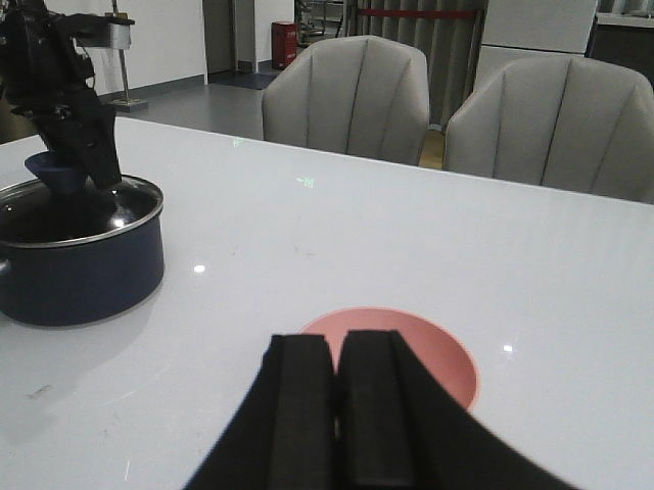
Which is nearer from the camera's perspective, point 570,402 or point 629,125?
point 570,402

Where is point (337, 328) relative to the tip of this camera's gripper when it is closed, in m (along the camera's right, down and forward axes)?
(0.008, 0.044, 0.287)

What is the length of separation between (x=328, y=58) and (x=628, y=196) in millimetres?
837

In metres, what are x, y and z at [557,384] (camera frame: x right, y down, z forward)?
(0.198, 0.128, 0.430)

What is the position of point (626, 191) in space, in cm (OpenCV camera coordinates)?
(66.3, -9.2, 111.3)

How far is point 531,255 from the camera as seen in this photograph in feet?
2.091

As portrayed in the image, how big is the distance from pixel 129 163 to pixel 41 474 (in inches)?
24.79

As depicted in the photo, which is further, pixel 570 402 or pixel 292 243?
pixel 292 243

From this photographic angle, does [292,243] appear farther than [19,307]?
Yes

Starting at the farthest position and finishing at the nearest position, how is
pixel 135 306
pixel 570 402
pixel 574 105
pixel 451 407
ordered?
1. pixel 574 105
2. pixel 135 306
3. pixel 570 402
4. pixel 451 407

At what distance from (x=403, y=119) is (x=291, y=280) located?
0.860 m

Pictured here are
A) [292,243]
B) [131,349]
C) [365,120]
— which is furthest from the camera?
[365,120]

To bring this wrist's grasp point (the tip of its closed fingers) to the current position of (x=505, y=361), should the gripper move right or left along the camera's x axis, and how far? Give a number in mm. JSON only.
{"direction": "right", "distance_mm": 159}

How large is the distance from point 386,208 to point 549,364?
35.3 cm

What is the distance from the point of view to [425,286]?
22.06 inches

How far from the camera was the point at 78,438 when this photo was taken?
359 millimetres

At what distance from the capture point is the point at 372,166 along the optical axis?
0.921 metres

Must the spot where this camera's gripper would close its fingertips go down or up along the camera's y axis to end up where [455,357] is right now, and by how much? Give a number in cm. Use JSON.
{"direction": "down", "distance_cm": 6.2}

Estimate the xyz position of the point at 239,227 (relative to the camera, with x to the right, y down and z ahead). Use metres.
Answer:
(-0.113, -0.008, 0.673)

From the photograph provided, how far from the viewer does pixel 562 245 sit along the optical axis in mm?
665

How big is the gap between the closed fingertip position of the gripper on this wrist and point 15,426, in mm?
353

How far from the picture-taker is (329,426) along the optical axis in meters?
0.080

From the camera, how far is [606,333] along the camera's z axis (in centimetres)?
49.9

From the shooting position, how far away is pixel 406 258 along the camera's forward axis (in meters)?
0.616

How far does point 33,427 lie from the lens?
1.202 ft

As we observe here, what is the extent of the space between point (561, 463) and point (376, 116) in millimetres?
1141

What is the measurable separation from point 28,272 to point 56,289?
27 millimetres
